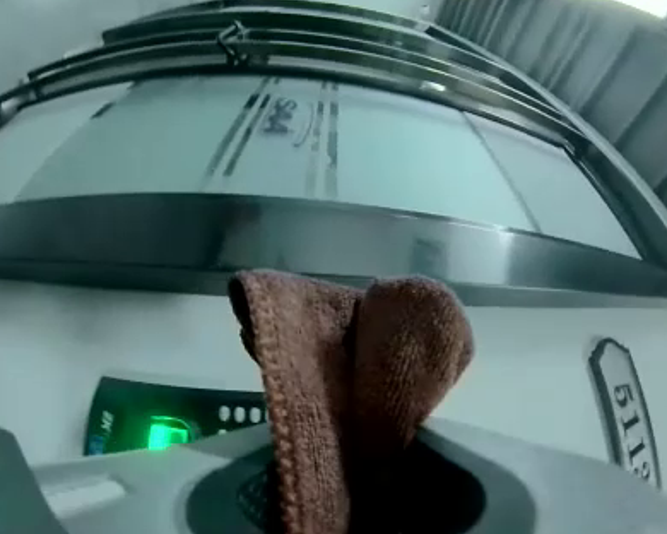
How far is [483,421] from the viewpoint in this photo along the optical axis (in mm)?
182

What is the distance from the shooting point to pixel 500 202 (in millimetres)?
470

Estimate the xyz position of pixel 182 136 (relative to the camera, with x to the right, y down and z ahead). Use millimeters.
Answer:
(-315, -267, 472)

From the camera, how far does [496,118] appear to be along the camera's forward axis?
2.625 ft

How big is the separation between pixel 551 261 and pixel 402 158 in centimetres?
35.0

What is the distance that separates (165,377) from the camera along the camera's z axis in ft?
0.563

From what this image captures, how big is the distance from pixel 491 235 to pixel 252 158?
40.3 cm

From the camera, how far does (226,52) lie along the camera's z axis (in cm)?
64.8

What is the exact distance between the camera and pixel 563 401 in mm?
197

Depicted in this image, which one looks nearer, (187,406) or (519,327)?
(187,406)

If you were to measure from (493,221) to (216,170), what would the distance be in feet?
1.642

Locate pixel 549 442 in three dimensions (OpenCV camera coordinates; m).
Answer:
(0.208, 0.174, 0.171)

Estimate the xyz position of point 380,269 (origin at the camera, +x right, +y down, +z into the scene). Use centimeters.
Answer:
(4.0, 0.2, 21.8)

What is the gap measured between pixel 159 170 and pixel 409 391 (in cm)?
50.7

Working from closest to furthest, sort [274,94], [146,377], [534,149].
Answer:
[146,377] → [274,94] → [534,149]

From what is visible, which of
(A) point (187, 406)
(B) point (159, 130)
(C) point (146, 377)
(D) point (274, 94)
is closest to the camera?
(A) point (187, 406)

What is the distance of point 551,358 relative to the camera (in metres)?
0.228

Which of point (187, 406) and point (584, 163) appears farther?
point (584, 163)

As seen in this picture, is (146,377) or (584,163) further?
(584,163)

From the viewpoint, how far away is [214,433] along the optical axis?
13.0cm

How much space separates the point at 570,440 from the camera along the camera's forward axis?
17.1cm

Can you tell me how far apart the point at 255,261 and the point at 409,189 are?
0.334 metres

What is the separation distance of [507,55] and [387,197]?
3.780m
